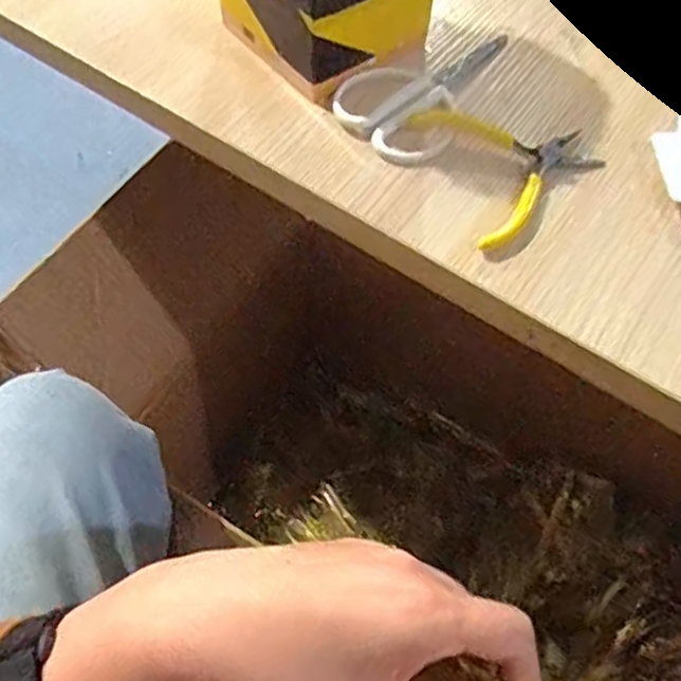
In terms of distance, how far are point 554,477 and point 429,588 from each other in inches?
25.52

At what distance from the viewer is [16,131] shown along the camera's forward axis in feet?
4.836

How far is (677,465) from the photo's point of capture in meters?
0.826

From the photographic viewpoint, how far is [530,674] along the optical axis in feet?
0.899

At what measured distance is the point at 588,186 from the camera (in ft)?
1.380

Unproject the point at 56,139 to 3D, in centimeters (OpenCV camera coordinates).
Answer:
(-60.4, -42.8, 148.5)

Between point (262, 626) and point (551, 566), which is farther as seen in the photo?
point (551, 566)

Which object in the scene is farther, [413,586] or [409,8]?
[409,8]

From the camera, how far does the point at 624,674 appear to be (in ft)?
2.477

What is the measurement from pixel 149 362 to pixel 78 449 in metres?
0.178

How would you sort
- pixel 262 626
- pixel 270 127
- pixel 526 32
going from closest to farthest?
pixel 262 626 → pixel 270 127 → pixel 526 32

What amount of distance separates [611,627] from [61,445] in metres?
0.635

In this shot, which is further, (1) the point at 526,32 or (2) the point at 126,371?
(2) the point at 126,371

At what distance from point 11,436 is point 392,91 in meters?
0.344

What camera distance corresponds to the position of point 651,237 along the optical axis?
0.403 m

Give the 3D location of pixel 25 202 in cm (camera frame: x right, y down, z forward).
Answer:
(-66.5, -29.2, 147.6)

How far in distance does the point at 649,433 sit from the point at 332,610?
27.57 inches

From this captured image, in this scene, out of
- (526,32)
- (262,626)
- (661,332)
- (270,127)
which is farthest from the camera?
(526,32)

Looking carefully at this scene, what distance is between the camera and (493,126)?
44.2cm

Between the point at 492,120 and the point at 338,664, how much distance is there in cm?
33.7

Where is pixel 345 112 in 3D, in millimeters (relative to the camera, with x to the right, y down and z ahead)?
(3, -142, 435)

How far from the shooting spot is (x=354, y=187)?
414 mm

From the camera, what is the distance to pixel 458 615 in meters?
0.260
